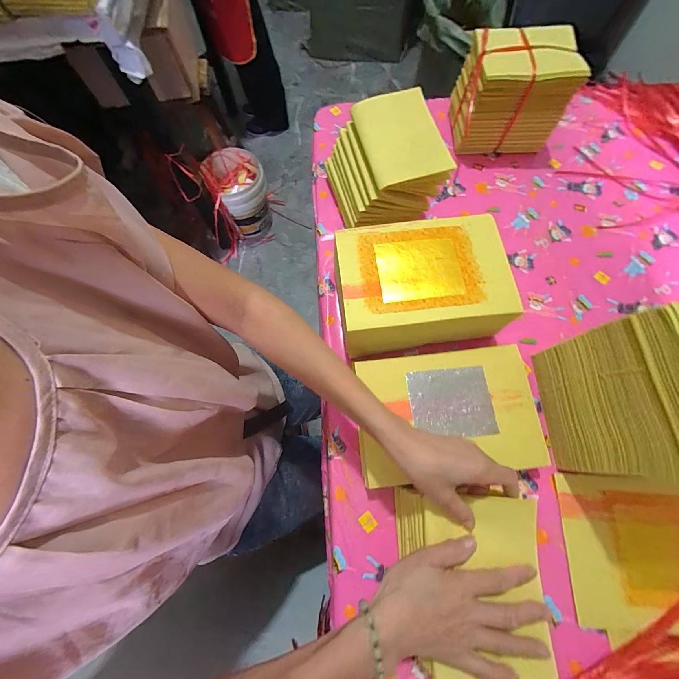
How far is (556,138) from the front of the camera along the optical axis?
1.905 feet

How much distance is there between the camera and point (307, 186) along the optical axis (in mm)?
1475

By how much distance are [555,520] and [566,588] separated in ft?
0.23

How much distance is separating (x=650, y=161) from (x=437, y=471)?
0.71 m

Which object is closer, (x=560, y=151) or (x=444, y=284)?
(x=444, y=284)

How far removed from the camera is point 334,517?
39.5 centimetres

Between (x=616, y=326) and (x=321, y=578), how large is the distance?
0.86 m

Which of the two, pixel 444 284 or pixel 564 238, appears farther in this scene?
pixel 564 238

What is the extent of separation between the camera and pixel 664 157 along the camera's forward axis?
0.55 meters

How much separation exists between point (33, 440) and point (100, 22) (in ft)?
3.08

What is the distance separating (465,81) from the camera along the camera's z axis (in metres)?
0.52

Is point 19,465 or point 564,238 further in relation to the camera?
point 564,238

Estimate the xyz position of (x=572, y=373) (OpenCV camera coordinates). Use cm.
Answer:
(29.6, 4.3, 38.3)

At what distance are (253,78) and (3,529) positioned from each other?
2.03 m

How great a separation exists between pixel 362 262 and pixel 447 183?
29.0cm

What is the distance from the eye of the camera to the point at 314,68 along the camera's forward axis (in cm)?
176.7

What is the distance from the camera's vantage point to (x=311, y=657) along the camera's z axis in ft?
0.87

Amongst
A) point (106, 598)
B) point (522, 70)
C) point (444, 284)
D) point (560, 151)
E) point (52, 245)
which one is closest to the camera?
point (52, 245)

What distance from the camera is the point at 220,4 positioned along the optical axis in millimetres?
1169

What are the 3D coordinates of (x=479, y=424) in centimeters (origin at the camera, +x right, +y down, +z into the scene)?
(18.3, 11.1, 39.5)

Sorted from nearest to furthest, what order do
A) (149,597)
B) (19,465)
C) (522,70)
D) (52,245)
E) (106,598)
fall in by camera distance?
(19,465) → (52,245) → (106,598) → (149,597) → (522,70)

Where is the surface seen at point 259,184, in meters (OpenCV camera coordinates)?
(-0.316, -0.613, 1.198)

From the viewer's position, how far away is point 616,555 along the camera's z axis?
1.212 feet
